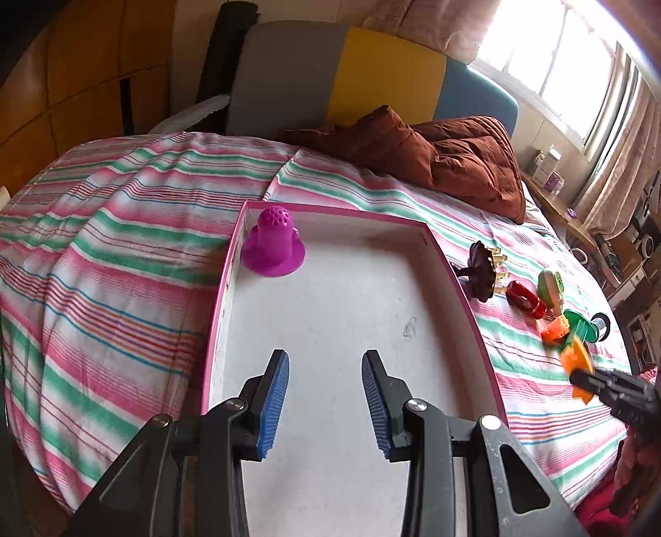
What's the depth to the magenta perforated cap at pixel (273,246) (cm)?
around 19.8 centimeters
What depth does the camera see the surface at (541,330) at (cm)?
around 25.1 centimeters
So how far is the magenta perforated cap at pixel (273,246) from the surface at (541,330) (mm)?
around 355 millimeters
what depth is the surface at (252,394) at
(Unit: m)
around 0.085 meters
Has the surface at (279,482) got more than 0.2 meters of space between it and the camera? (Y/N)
N
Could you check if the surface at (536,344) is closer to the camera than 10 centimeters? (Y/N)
N
